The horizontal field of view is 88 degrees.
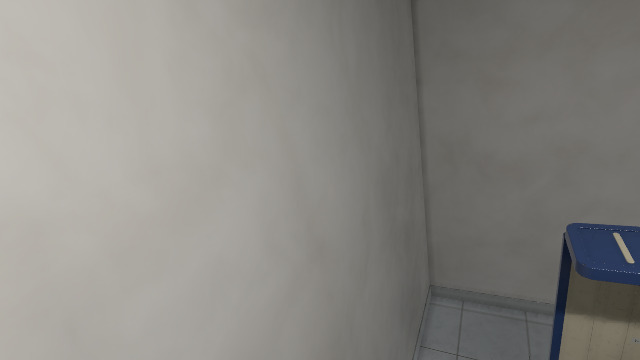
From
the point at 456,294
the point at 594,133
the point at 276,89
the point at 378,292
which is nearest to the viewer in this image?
the point at 276,89

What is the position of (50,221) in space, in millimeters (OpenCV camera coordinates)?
(-286, 44, 354)

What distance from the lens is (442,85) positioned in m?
1.958

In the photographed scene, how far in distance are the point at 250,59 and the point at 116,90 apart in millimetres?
283

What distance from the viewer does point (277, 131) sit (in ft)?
2.379

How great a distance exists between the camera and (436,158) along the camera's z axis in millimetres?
2156

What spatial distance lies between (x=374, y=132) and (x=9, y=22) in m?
1.124

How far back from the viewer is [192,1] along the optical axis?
0.515 meters

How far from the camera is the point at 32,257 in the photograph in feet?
1.119

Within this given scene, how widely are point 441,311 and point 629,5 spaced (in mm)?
2064

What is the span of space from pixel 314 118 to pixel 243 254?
0.409 meters

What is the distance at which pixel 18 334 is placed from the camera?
0.332 meters

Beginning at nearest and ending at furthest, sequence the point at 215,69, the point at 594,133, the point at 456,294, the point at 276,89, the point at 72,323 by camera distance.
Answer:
the point at 72,323 < the point at 215,69 < the point at 276,89 < the point at 594,133 < the point at 456,294

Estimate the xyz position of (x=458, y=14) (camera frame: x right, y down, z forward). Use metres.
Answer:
(0.737, -0.881, 1.777)

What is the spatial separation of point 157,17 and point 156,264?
1.127ft

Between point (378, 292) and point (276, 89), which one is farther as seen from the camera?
point (378, 292)

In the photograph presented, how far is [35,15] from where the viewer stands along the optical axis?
340 mm

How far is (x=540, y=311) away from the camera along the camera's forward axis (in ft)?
7.514

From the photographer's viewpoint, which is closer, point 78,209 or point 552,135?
point 78,209

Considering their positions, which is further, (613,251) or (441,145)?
(441,145)

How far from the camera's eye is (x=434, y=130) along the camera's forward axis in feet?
6.846

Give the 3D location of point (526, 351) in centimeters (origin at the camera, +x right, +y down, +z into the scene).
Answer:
(128.2, 106.5, 207.2)

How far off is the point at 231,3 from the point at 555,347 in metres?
1.226
